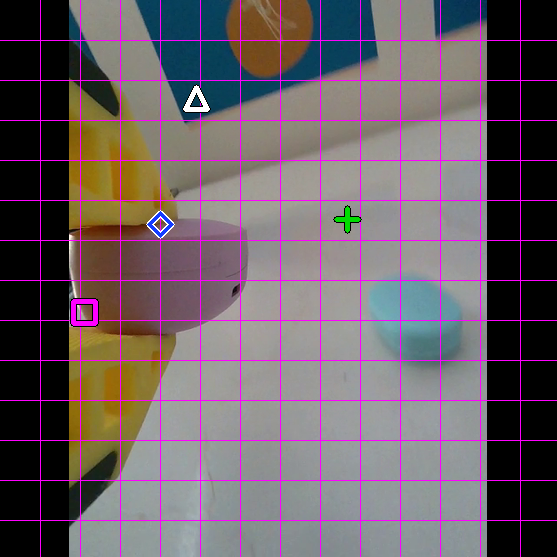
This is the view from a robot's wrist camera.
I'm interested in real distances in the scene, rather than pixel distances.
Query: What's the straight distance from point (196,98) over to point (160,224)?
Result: 73.5 cm
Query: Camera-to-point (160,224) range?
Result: 7.8 cm
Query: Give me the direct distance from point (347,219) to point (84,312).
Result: 34.1 cm
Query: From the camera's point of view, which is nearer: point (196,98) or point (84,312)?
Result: point (84,312)
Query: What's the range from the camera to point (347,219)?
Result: 37.1 cm
